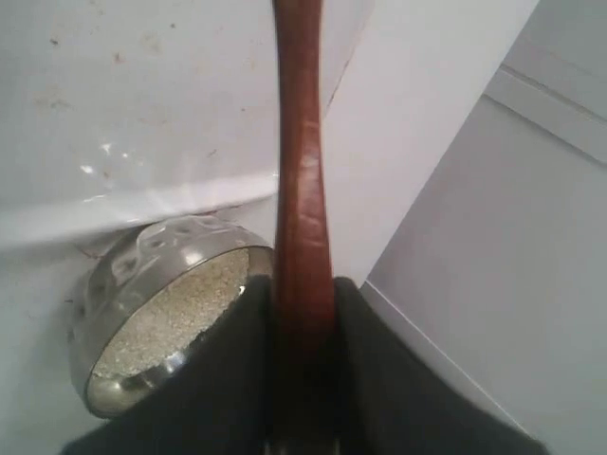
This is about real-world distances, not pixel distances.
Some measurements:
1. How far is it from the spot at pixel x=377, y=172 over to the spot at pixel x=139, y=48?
31.7 cm
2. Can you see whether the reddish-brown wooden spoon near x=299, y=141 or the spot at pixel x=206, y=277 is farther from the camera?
the spot at pixel x=206, y=277
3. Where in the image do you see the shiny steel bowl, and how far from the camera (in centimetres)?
x=114, y=284, 27.1 cm
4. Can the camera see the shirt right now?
no
